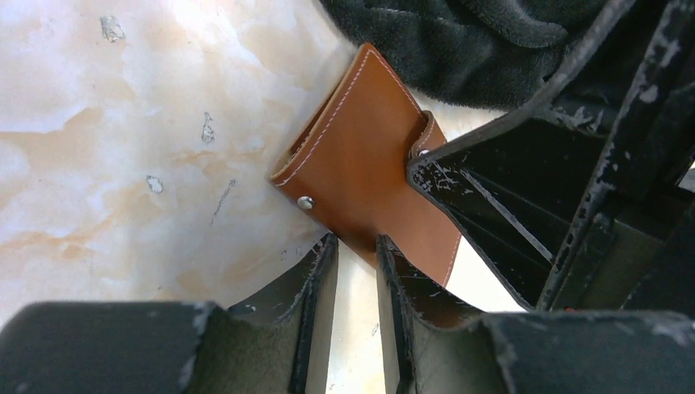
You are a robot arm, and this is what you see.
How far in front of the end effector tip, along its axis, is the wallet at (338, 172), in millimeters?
Around 17 mm forward.
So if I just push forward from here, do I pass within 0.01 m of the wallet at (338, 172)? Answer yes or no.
no
